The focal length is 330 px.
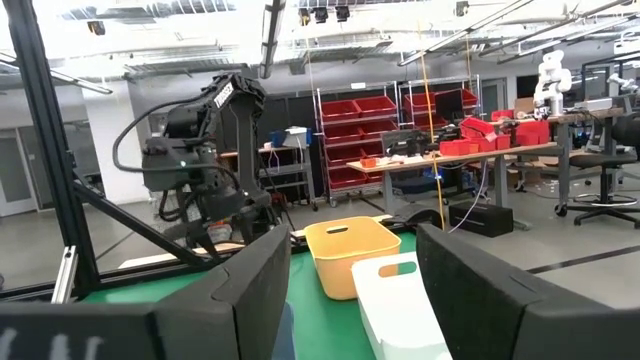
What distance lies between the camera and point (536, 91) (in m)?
2.90

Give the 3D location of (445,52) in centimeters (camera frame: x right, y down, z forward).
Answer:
(191.9, -199.1, 496.6)

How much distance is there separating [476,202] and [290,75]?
3.19 metres

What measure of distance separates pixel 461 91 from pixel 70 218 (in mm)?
3656

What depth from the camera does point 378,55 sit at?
4.90m

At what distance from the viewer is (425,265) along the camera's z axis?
98 mm

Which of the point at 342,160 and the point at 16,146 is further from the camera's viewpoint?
the point at 16,146

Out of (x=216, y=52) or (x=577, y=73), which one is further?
(x=577, y=73)

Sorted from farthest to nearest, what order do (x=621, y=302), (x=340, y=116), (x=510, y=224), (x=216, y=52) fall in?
(x=216, y=52) → (x=340, y=116) → (x=510, y=224) → (x=621, y=302)

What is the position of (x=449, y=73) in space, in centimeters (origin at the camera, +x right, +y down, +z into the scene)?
(200.5, -169.0, 503.3)

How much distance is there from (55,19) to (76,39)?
309 mm

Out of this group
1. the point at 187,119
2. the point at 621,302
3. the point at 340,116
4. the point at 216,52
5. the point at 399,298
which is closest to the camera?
the point at 399,298

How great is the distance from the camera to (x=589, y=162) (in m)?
2.77

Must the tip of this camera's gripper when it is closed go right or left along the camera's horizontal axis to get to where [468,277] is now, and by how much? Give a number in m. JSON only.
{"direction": "right", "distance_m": 0.024}

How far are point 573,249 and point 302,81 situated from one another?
386.1cm

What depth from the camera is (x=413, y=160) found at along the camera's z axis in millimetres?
2606

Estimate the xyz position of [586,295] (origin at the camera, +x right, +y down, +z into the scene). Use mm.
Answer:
(1461, 622, 1770)

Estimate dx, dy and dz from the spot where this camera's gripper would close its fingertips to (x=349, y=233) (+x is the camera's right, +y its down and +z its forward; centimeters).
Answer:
(4.8, 8.5, 54.8)

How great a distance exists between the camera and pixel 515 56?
4907mm

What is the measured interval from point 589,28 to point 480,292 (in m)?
6.56

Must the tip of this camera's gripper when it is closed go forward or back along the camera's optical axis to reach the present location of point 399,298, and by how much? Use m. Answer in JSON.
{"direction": "forward", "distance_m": 0.315}

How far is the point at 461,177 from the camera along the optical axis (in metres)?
3.58

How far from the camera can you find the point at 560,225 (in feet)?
9.11

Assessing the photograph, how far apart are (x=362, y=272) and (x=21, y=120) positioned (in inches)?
236.43

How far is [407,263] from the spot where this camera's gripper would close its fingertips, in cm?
43.6

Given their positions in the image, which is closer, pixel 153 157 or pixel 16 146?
pixel 153 157

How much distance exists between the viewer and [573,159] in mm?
2918
